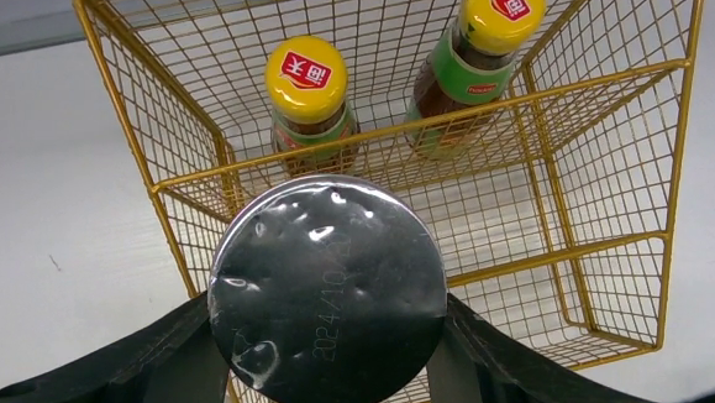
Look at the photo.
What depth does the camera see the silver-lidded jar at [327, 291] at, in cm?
11.9 centimetres
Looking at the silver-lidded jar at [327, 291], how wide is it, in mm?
59 millimetres
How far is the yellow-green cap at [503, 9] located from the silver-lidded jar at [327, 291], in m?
0.143 metres
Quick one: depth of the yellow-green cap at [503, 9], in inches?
7.5 inches
